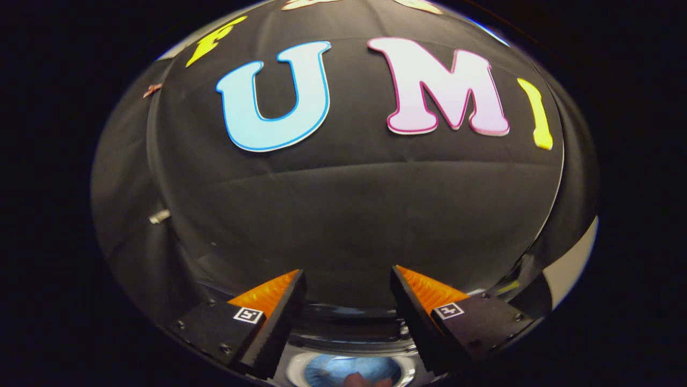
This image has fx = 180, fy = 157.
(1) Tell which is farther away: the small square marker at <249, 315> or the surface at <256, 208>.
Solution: surface at <256, 208>
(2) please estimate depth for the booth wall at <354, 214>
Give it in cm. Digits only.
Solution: 41.0
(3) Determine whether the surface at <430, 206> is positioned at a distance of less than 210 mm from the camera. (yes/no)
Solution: no
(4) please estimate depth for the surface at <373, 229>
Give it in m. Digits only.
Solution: 0.425
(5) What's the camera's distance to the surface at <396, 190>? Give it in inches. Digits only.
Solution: 14.8
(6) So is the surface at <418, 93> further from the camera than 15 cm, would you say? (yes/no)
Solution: yes
